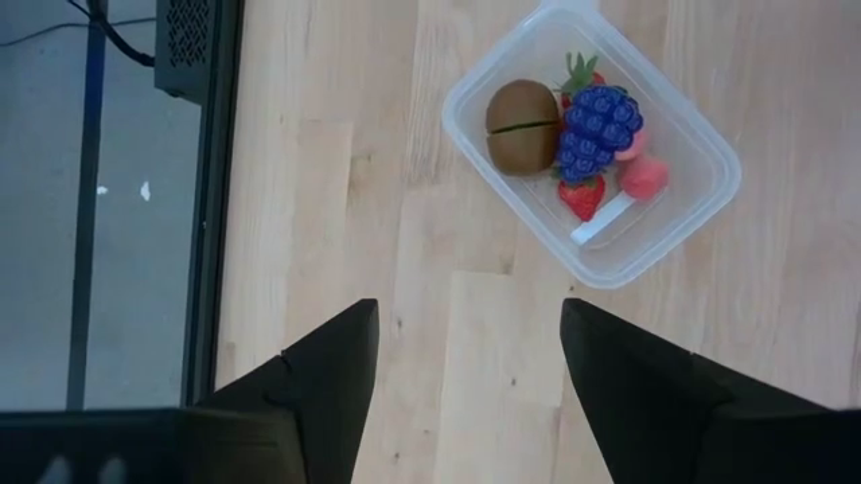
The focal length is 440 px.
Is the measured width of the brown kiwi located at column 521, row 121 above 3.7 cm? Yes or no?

yes

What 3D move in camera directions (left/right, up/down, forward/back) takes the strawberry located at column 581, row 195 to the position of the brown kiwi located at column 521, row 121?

4.3 cm to the left, 4.9 cm up, 0.7 cm back

